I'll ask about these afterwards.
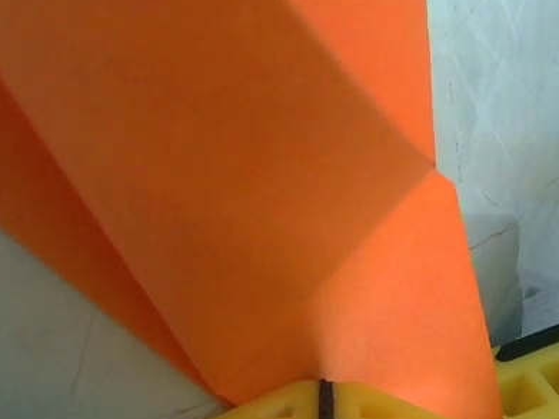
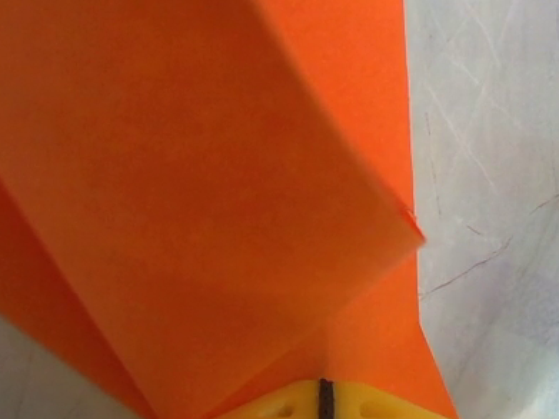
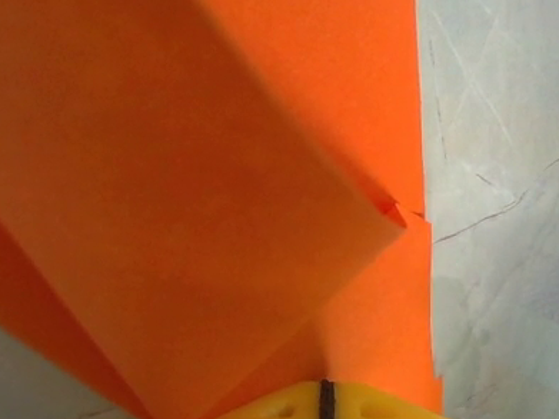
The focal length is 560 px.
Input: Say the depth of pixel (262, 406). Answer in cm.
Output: about 8.1cm
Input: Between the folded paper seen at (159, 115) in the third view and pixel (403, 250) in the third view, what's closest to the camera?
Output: the folded paper seen at (159, 115) in the third view
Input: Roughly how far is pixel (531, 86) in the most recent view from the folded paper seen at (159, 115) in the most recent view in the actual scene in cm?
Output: about 8.2cm
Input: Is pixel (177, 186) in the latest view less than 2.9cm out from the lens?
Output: no
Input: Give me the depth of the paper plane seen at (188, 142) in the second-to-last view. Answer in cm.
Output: about 6.5cm
